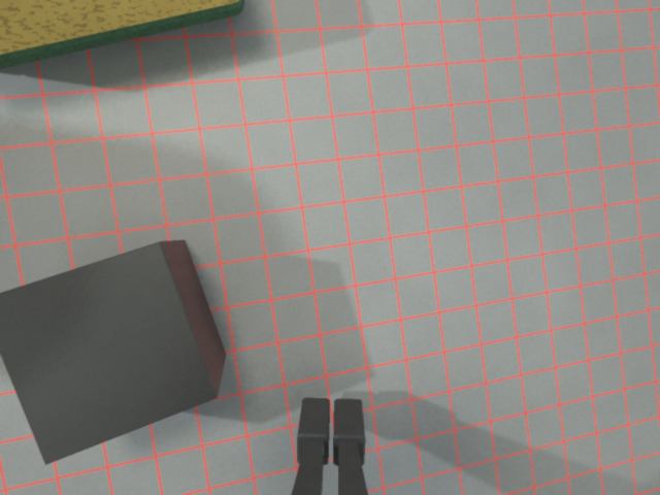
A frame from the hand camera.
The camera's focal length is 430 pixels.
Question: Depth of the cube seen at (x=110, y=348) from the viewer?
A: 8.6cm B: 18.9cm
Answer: A

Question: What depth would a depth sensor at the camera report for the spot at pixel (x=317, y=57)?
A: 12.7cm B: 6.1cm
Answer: A

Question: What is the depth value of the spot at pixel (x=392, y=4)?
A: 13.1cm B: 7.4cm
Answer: A

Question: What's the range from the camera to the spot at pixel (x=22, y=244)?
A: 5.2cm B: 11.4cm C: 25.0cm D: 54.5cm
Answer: B

